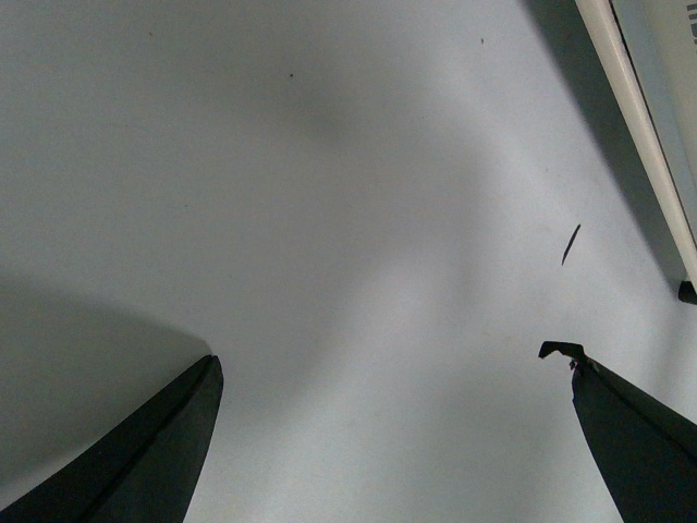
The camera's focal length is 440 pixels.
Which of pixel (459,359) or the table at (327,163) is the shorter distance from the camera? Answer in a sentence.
Pixel (459,359) and the table at (327,163) differ in depth, and the closer of them is the table at (327,163).
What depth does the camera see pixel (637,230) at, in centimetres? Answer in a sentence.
From the lens, pixel (637,230) is about 23.4 centimetres away.
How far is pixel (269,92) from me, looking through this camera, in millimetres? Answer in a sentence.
From the viewpoint of this photo, pixel (269,92) is 98 millimetres away.
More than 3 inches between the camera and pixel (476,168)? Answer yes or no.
Yes.
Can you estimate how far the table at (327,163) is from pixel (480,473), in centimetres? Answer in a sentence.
The direct distance between pixel (480,473) and the table at (327,163) works out to 14.2 centimetres.
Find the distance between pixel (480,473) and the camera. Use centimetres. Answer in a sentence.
Pixel (480,473) has a depth from the camera of 17.6 centimetres.
